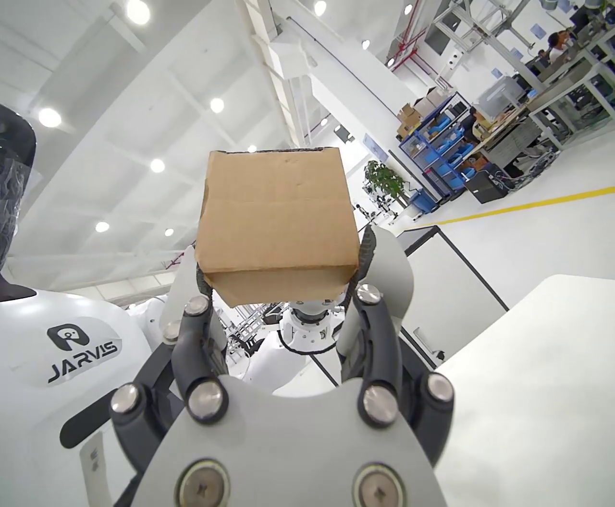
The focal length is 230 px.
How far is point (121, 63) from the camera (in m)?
2.88
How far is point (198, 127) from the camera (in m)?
4.25
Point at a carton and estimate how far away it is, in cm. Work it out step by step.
Position in the image: (277, 216)
Edge pixels: (198, 230), (355, 224)
Size in the image = sqrt((355 - 198)^2 + (230 - 224)^2) = 157 px
Physical size: about 7.7 cm
Distance = focal length * physical size / size in the image = 230 * 7.7 / 157 = 11.3 cm
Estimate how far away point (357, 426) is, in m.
0.06
